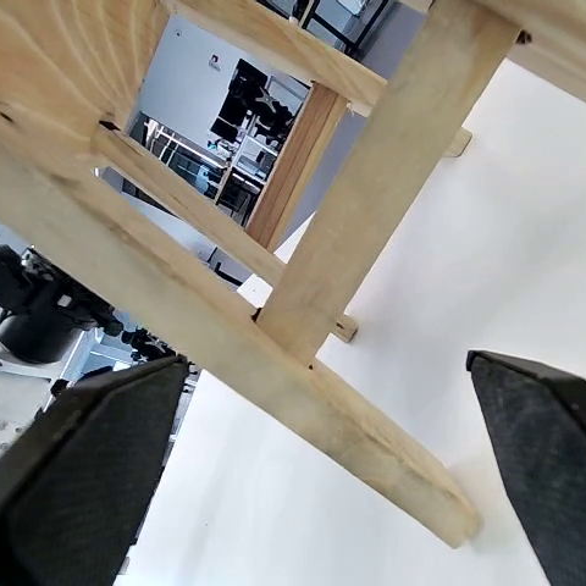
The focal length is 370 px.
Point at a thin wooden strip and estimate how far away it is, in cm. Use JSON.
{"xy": [464, 39], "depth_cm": 11.1}
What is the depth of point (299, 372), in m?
0.14
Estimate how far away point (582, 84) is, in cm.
13.4
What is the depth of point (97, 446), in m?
0.07
